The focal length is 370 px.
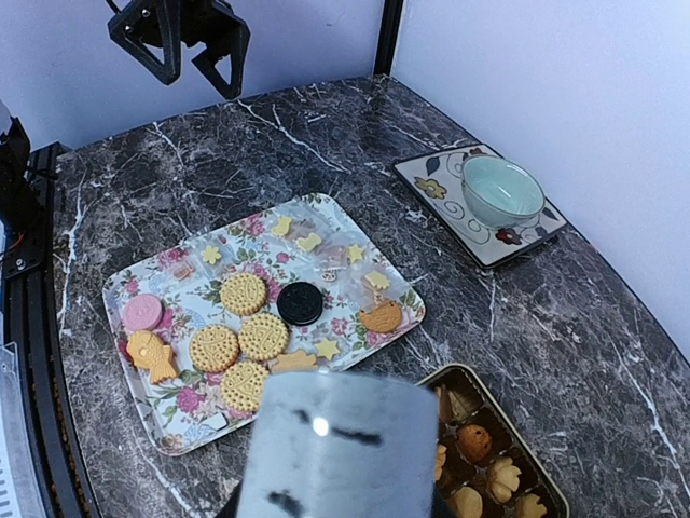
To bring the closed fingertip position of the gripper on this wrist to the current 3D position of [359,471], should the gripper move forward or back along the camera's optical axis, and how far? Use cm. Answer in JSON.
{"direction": "back", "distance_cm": 2.4}

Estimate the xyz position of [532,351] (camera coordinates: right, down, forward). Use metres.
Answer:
(0.222, 0.102, 0.367)

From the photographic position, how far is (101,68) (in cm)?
49.7

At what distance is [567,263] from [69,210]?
71.5cm

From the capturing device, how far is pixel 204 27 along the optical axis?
0.302 metres

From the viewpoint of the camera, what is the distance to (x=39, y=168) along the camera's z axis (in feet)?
1.577

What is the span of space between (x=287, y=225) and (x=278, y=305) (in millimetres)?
110

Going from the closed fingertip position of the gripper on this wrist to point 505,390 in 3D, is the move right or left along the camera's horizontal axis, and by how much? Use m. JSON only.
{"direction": "right", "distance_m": 0.175}

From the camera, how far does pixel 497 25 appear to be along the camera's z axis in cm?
50.8

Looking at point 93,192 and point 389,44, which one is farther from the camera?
point 389,44

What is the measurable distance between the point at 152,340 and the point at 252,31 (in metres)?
0.580

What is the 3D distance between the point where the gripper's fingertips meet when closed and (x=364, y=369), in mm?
255

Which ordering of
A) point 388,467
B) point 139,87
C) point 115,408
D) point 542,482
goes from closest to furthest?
point 388,467, point 542,482, point 115,408, point 139,87

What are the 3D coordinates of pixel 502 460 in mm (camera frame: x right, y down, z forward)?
(137, 163, 250)

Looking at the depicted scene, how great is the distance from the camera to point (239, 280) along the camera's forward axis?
373 mm

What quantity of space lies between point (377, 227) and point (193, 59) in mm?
295

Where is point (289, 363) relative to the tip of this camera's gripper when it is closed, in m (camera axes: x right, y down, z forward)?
(-0.042, 0.041, 0.230)

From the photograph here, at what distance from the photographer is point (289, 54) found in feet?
2.204

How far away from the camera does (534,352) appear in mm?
366

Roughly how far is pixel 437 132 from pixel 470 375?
1.556 ft

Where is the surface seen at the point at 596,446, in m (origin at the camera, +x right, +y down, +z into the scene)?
(0.285, 0.202, 0.296)

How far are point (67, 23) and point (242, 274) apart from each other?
0.527 meters

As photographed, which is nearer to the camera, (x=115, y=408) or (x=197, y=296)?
(x=115, y=408)

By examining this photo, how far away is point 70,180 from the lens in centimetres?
46.8

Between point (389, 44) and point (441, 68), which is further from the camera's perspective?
point (389, 44)

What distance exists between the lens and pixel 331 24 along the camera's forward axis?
2.179 feet

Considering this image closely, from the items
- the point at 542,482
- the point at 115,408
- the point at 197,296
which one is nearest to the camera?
the point at 542,482
